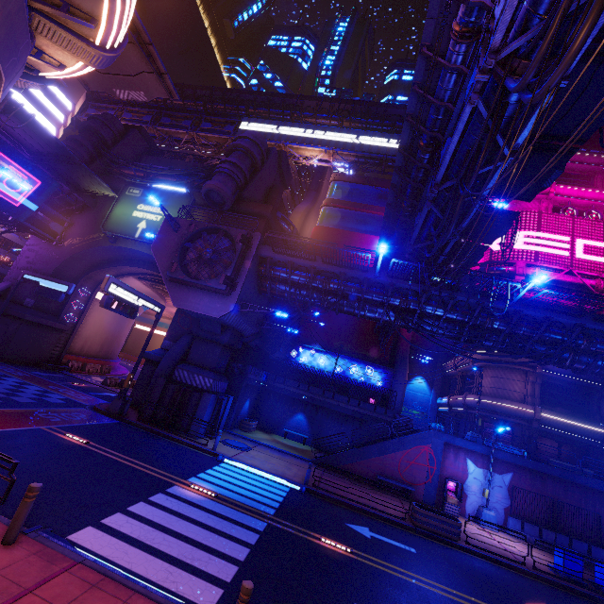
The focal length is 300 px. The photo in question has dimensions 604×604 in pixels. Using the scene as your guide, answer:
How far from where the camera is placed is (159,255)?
20453mm

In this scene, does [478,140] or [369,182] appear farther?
[369,182]

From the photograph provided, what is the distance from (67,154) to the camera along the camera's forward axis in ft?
73.0

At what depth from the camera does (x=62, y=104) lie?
46.7 m

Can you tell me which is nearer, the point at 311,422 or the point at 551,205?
the point at 311,422

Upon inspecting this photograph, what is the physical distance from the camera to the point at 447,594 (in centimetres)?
974

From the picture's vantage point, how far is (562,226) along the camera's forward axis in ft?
96.7

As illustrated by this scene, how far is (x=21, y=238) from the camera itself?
4506 centimetres

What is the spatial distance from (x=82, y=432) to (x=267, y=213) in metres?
19.7

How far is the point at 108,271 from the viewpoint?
102ft

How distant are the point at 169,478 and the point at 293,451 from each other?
509 inches

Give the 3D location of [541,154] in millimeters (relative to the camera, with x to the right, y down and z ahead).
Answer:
(12205, -7535, 15406)

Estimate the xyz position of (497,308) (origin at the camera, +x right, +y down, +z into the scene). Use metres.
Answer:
(11.33, 0.35, 17.47)

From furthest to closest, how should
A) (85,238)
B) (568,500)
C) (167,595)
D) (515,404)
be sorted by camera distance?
1. (85,238)
2. (515,404)
3. (568,500)
4. (167,595)

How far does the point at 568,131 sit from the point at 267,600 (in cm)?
2100

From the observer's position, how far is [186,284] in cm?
1911

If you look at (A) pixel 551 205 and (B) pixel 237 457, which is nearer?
(B) pixel 237 457

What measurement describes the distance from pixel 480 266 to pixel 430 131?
19.5 metres

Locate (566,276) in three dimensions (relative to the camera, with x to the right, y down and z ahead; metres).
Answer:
(23.38, -2.29, 26.67)

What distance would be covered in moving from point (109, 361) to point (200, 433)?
28.1 m

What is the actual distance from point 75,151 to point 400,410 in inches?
1644

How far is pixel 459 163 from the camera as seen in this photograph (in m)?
11.8

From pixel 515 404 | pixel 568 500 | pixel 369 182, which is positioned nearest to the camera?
pixel 568 500
